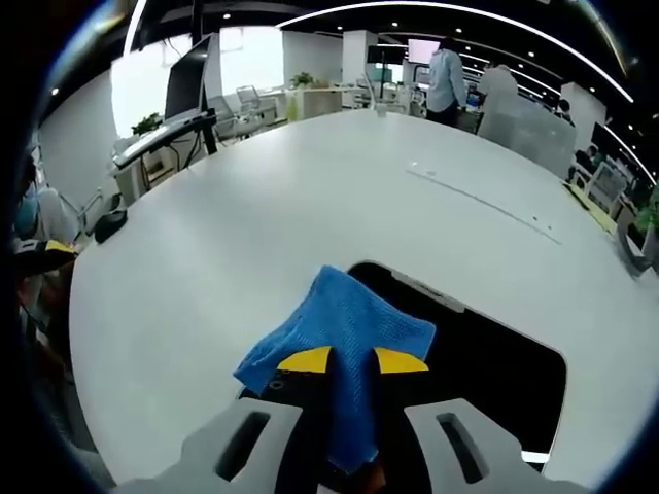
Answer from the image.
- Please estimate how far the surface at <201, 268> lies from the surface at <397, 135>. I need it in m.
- About 0.545 meters.
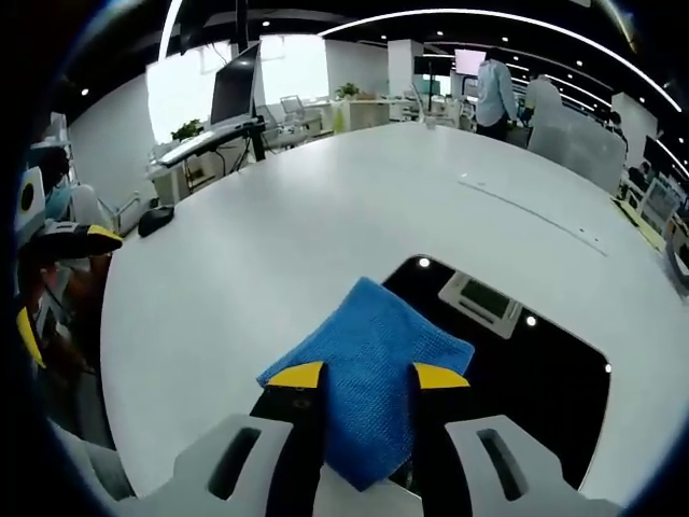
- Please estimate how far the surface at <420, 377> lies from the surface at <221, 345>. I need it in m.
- About 0.152 meters.
